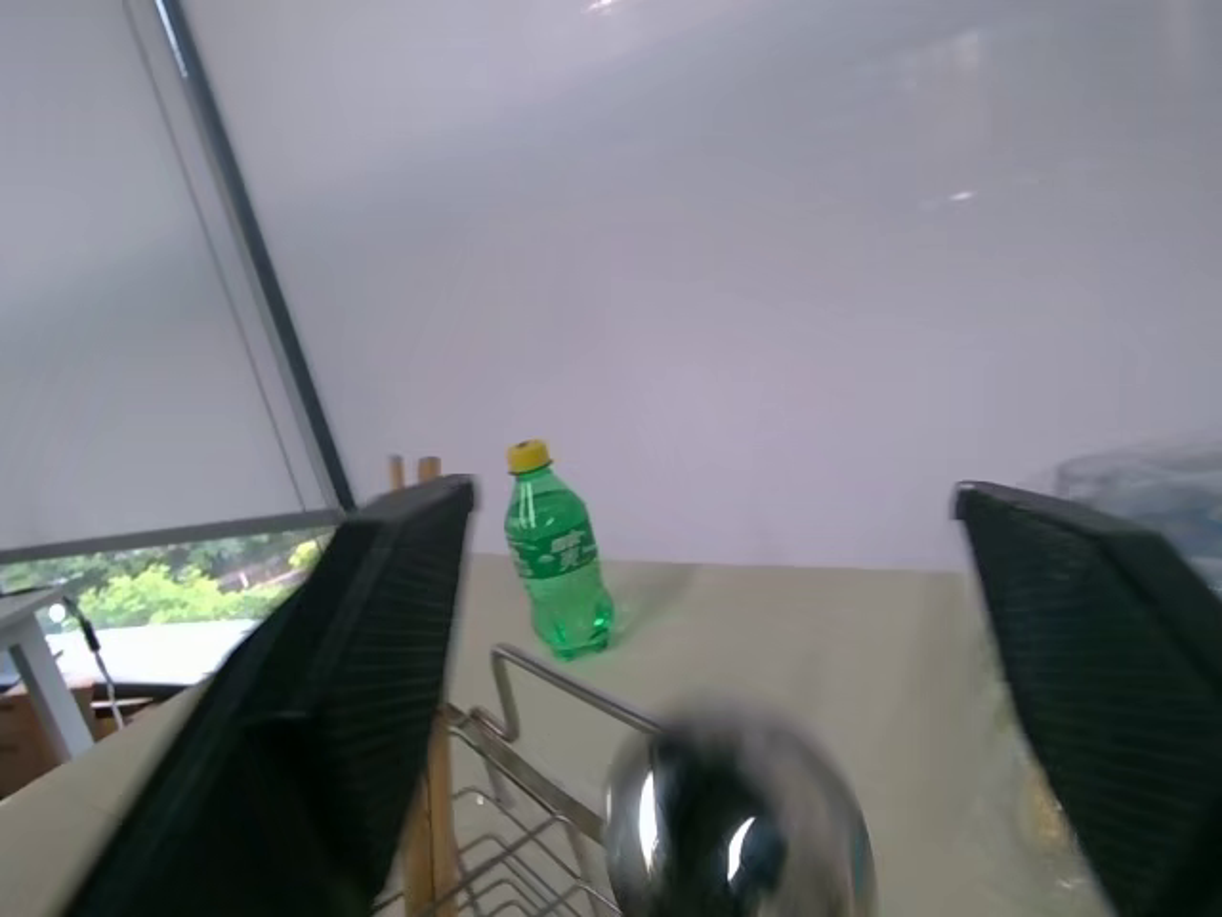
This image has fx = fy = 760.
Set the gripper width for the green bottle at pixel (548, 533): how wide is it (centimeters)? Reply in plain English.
A gripper closing on the green bottle at pixel (548, 533) needs an opening of about 6.3 cm.
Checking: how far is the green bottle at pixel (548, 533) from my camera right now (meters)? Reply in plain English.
The green bottle at pixel (548, 533) sits 0.567 m from the camera.
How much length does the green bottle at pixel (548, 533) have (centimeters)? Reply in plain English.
The longest visible dimension of the green bottle at pixel (548, 533) is 17.0 cm.
